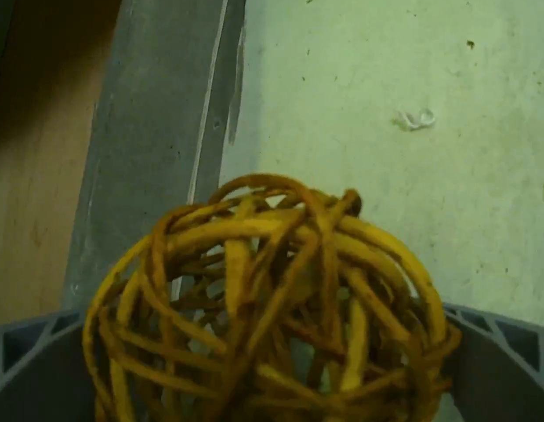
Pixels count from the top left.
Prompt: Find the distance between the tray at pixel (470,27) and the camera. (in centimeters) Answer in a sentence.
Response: The z-distance from the camera to the tray at pixel (470,27) is 12.3 centimeters.

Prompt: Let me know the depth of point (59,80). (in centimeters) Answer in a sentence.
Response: Along the camera's viewing axis, point (59,80) is 25.7 centimeters out.

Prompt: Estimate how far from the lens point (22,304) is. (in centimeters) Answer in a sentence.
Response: Along the camera's viewing axis, point (22,304) is 24.3 centimeters out.

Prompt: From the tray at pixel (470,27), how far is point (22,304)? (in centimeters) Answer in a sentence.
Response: A straight line from the tray at pixel (470,27) to point (22,304) would be 26.6 centimeters long.

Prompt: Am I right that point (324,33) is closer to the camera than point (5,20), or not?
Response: Yep

